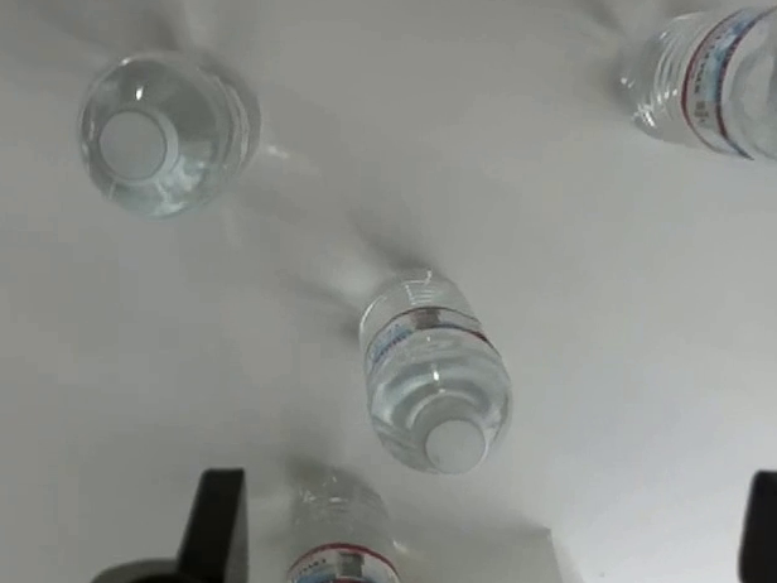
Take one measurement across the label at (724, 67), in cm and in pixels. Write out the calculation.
Physical size ≈ 5.4 cm
Opposite edges: (710, 147), (735, 13)
Size in pixels = sqrt((735 - 710)^2 + (147 - 13)^2) = 136 px
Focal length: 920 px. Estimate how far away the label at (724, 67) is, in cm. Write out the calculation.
Depth = focal length * physical size / size in pixels = 920 * 5.4 / 136 = 36.5 cm
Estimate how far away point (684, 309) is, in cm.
54.5
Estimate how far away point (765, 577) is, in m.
0.154
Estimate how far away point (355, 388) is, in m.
0.557
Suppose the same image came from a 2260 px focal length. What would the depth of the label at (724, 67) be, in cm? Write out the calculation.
Depth = focal length * physical size / size in pixels = 2260 * 5.4 / 136 = 89.7 cm
